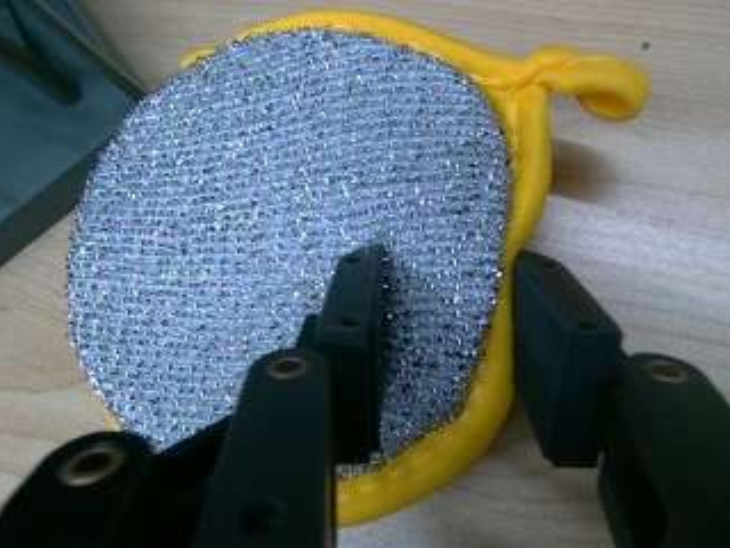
Of the surface at x=78, y=144 and the surface at x=288, y=183, the camera is closer to the surface at x=288, y=183.
As the crow flies, the surface at x=539, y=26 to the surface at x=434, y=304 is 9 centimetres.
Measured in 3D, the distance from the surface at x=103, y=110 to the surface at x=26, y=49 is 3 centimetres.
Seen from the camera, of the surface at x=434, y=304 and the surface at x=103, y=110 the further one is the surface at x=103, y=110.
Out of the surface at x=391, y=359 and the surface at x=26, y=49, the one further from the camera is the surface at x=26, y=49.
The estimated depth of the surface at x=539, y=26 from the camera is 13 centimetres.
